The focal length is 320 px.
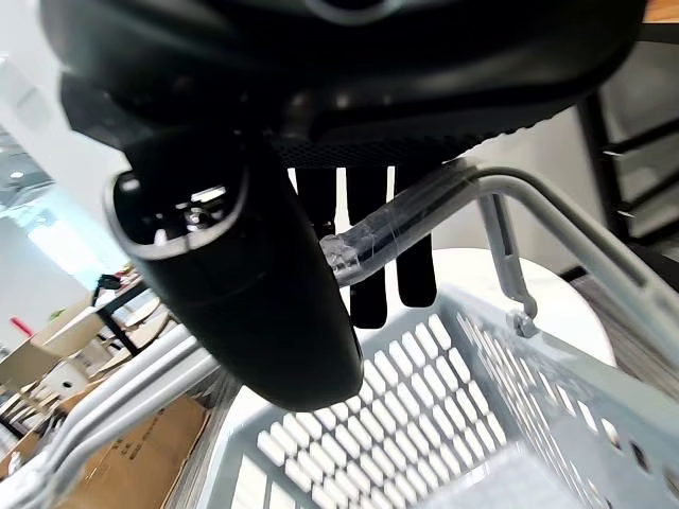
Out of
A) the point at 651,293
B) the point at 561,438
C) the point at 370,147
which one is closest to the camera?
the point at 370,147

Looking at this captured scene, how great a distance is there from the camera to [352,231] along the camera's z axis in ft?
0.33

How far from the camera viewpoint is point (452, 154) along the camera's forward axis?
0.256 ft

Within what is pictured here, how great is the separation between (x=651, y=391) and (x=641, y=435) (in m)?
0.02

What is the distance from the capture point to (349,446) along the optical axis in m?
0.32

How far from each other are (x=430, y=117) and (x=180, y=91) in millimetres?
43

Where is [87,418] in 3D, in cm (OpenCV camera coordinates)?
(-8.9, 5.4, 11.3)

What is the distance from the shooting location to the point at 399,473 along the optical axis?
321 millimetres

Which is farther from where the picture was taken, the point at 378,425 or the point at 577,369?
the point at 378,425

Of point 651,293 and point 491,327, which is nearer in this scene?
point 651,293

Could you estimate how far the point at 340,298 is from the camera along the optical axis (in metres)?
0.07

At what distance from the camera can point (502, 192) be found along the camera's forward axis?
0.10 meters

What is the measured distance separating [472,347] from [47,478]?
0.28m

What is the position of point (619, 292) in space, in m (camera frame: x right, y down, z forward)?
(0.085, 0.008, 0.097)

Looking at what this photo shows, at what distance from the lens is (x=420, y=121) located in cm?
6.1

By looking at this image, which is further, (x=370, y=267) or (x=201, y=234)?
(x=370, y=267)

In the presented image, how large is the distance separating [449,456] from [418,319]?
14.6 centimetres

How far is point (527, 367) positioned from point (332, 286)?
19.6cm

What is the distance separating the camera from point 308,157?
72 millimetres

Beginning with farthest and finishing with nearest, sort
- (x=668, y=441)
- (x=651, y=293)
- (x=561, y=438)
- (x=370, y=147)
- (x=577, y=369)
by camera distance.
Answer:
(x=561, y=438)
(x=577, y=369)
(x=668, y=441)
(x=651, y=293)
(x=370, y=147)

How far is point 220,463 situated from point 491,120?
30.4cm

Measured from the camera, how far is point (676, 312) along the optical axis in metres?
0.09

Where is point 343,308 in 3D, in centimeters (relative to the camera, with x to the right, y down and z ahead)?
(0.1, 1.0, 7.2)
